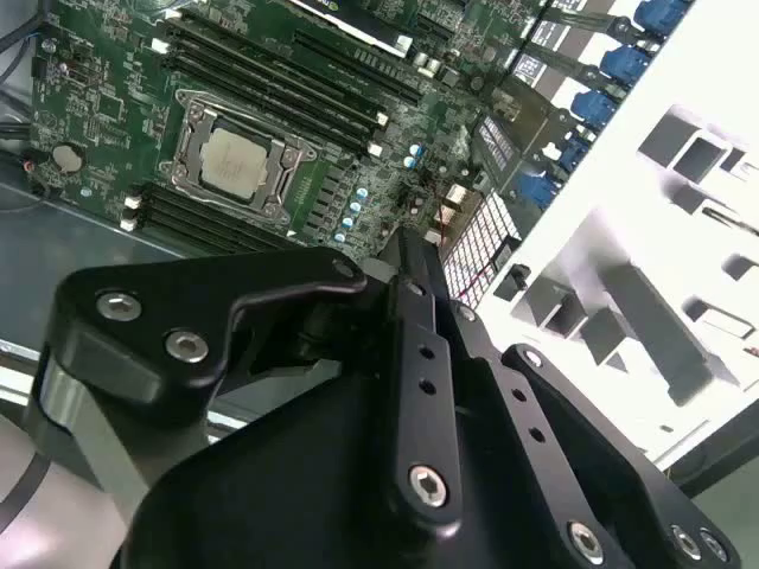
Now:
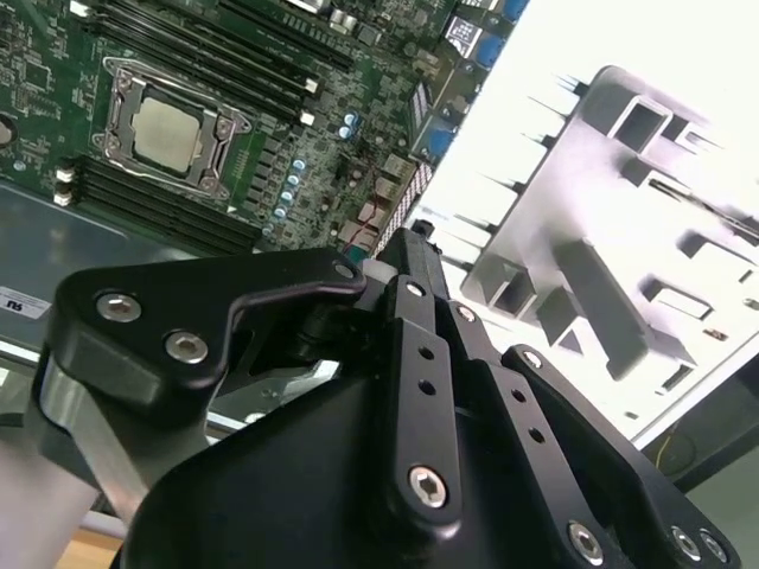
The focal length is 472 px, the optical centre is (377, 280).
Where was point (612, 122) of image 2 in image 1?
[672, 155]
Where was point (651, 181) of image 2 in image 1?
[705, 209]
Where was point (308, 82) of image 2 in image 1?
[379, 116]
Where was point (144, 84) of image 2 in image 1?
[215, 115]
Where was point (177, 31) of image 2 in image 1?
[251, 65]
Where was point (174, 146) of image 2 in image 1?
[240, 174]
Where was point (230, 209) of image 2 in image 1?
[290, 233]
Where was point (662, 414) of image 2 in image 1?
[697, 428]
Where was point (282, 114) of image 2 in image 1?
[348, 144]
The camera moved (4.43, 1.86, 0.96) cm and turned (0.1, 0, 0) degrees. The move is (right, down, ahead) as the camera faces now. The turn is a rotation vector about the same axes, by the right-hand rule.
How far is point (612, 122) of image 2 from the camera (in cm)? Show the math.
Match in image 1: (672, 155)
Lens distortion: small
Without the rotation = (672, 155) rotated by (-0.1, 0, 0) degrees = (672, 156)
Disparity in x = 672 - 612 = 60 px
Pixels from centre = 672 - 377 = 295 px
Depth = (focal length × move right - pixels from centre × move ahead) / disparity = (472 × 4.43 - 295 × 0.96) / 60 = (2090.96 - 283.2) / 60 = 1807.76 / 60 = 30.1 cm
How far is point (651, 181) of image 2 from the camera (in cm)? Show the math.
Match in image 1: (705, 209)
Lens distortion: small
Without the rotation = (705, 209) rotated by (-0.1, 0, 0) degrees = (705, 210)
Disparity in x = 705 - 651 = 54 px
Pixels from centre = 705 - 377 = 328 px
Depth = (focal length × move right - pixels from centre × move ahead) / disparity = (472 × 4.43 - 328 × 0.96) / 54 = (2090.96 - 314.88) / 54 = 1776.08 / 54 = 32.9 cm
